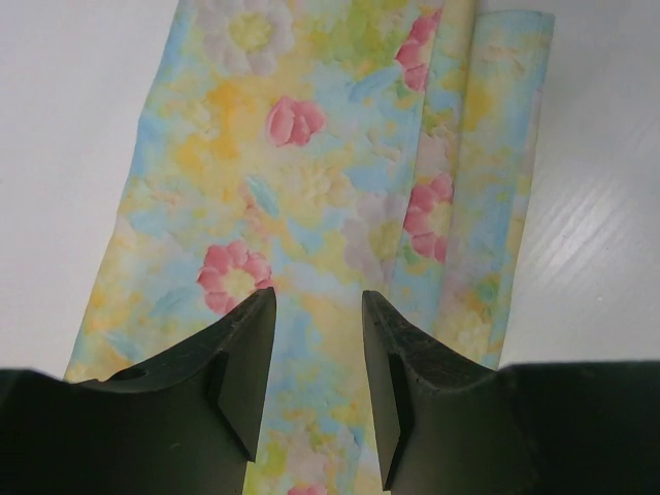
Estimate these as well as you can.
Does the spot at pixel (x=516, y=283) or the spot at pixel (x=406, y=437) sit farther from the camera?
The spot at pixel (x=516, y=283).
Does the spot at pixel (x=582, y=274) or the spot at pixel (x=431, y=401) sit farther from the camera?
The spot at pixel (x=582, y=274).
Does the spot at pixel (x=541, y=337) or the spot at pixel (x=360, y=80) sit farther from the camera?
The spot at pixel (x=541, y=337).
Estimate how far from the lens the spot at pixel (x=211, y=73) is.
About 189 millimetres.
